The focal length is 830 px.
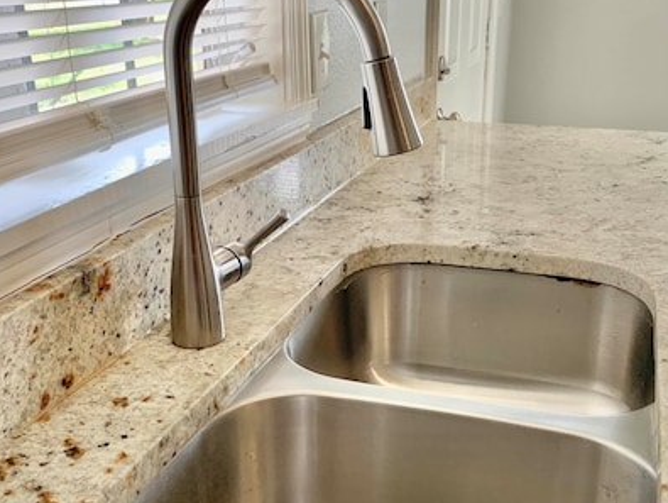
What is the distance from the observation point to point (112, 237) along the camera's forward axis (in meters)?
0.88

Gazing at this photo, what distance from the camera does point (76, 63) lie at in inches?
33.7

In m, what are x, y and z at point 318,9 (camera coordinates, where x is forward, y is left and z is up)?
(1.33, 0.02, 0.39)

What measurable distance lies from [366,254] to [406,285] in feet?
0.25

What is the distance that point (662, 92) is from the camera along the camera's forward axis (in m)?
3.28

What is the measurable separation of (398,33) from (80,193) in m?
1.11

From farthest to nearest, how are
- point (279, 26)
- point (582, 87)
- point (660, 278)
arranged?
point (582, 87) → point (279, 26) → point (660, 278)

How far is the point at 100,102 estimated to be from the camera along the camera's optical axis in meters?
0.90

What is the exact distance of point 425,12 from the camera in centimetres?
198

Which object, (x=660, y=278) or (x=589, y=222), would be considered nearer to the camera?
(x=660, y=278)

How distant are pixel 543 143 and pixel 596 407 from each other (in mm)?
815

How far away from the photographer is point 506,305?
1151 mm

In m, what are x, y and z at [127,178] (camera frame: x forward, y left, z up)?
(0.90, 0.22, 0.08)

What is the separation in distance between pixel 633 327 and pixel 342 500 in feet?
1.47

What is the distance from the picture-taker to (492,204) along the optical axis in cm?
134

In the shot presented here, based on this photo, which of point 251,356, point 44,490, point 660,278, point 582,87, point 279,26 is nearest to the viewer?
point 44,490

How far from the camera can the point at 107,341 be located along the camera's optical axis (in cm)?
83

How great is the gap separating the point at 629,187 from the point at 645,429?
2.56 ft

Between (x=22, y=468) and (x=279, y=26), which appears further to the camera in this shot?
(x=279, y=26)

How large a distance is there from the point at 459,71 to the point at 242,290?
66.8 inches

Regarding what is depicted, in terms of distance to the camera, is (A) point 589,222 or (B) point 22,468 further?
(A) point 589,222

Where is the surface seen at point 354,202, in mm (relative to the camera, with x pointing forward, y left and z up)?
(1368, -34, 81)

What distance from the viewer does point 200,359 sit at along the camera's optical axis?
840 millimetres
